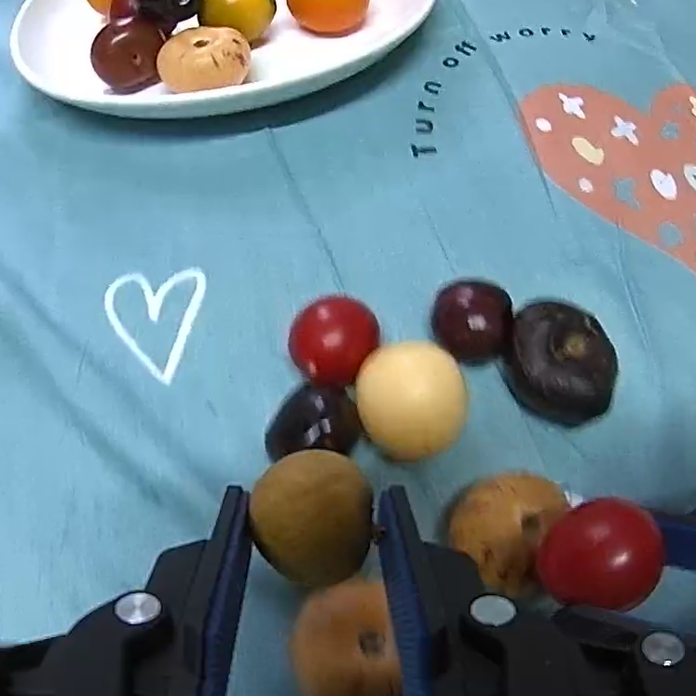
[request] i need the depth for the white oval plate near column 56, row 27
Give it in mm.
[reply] ~288 mm
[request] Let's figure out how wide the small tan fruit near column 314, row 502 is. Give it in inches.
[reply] ~1.0 in
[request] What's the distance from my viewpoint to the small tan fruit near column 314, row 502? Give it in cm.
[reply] ~10.8 cm
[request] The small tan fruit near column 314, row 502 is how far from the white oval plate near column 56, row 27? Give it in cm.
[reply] ~33.4 cm
